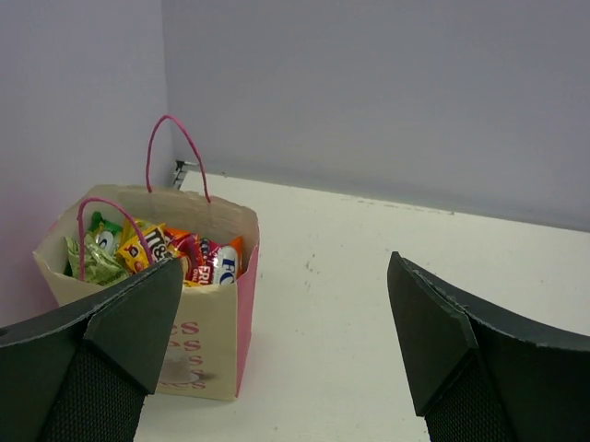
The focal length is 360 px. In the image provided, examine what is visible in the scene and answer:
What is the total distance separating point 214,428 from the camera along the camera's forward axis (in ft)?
1.606

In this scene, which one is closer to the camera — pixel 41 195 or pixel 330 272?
pixel 41 195

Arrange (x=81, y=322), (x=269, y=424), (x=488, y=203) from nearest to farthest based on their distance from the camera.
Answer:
(x=81, y=322) → (x=269, y=424) → (x=488, y=203)

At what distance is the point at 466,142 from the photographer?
80.2cm

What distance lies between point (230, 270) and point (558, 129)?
0.771 metres

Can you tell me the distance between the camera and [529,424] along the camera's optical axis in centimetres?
6.3

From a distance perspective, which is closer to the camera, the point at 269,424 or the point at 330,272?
the point at 269,424

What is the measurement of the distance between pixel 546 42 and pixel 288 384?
0.753 metres

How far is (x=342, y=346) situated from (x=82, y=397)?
0.559 meters

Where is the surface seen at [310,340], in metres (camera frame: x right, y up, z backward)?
(0.015, -0.195, -0.601)

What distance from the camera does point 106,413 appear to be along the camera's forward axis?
0.092m

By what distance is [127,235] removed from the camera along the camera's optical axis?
0.424m

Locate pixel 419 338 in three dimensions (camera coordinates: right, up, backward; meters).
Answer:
(0.036, -0.035, -0.108)

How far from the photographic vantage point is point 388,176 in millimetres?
880

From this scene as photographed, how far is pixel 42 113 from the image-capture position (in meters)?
0.386

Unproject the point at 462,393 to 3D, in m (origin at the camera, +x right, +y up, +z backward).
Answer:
(0.038, -0.040, -0.084)

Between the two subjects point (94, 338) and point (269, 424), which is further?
point (269, 424)

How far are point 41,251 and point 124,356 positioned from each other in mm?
340

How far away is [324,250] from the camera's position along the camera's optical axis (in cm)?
74.7

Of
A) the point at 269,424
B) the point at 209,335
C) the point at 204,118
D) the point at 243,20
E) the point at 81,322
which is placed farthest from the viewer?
the point at 204,118

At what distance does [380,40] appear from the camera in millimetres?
668

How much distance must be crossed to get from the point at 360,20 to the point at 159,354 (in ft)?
2.250
